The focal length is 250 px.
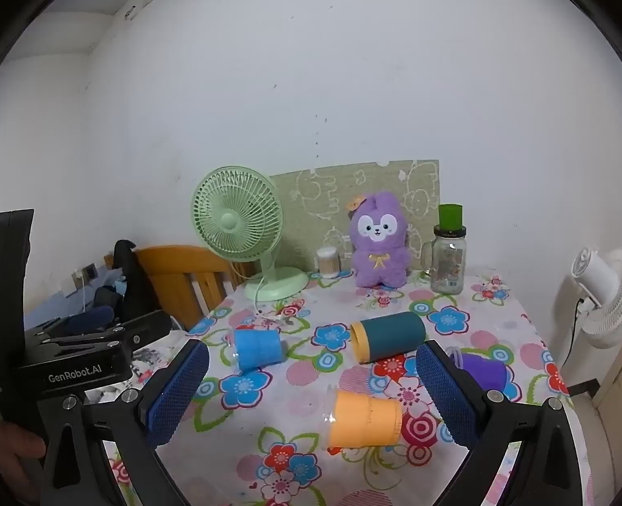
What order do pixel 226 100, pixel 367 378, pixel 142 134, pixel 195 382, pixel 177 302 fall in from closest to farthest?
1. pixel 195 382
2. pixel 367 378
3. pixel 226 100
4. pixel 142 134
5. pixel 177 302

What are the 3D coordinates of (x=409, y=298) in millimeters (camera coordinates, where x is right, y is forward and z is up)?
(210, 495, -95)

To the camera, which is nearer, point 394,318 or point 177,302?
point 394,318

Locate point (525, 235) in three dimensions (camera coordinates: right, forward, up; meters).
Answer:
(0.579, 0.490, 0.060)

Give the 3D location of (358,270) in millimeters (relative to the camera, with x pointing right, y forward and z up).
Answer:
(111, 580, -40)

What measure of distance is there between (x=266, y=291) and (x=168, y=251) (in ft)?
1.644

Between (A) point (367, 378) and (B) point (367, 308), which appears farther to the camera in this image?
(B) point (367, 308)

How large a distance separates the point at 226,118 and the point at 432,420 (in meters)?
0.826

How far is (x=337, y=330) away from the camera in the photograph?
44.0 cm

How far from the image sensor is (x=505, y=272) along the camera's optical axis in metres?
0.539

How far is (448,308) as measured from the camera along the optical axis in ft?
1.415

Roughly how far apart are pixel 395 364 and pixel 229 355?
0.936ft

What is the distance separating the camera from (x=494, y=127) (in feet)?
1.430

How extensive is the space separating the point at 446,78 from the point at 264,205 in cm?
54.8

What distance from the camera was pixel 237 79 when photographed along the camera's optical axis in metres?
0.581

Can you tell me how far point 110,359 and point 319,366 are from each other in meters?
0.319

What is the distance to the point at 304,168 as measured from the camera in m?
0.634

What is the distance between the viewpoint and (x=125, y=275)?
786mm

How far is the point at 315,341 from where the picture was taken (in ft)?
1.362

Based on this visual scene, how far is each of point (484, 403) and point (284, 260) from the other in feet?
2.307

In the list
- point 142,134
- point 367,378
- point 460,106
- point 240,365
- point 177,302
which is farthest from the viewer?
point 177,302

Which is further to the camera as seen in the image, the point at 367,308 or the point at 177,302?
the point at 177,302

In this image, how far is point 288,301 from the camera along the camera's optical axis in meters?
0.578
